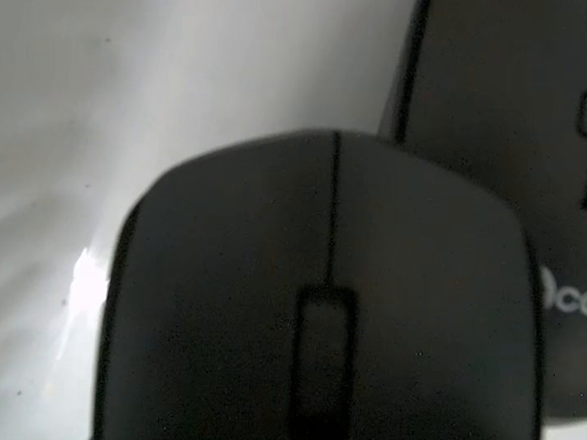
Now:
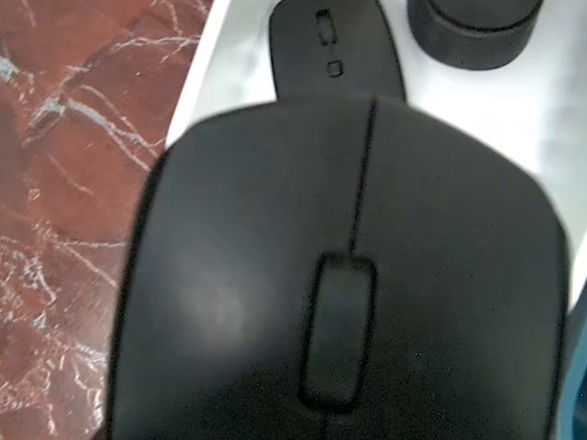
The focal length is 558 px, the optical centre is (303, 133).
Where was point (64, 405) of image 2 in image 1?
out of view
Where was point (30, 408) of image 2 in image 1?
out of view
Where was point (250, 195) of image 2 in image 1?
moved
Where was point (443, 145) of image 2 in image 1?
moved
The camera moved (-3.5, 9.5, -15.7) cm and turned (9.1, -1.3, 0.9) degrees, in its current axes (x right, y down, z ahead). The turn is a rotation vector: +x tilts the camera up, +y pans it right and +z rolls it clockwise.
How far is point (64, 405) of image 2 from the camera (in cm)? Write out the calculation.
Match in image 1: out of view, so can't triangulate
Depth by eye ≈ 29.2 cm
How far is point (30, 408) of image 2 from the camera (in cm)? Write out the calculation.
Match in image 1: out of view, so can't triangulate
Depth by eye ≈ 29.4 cm
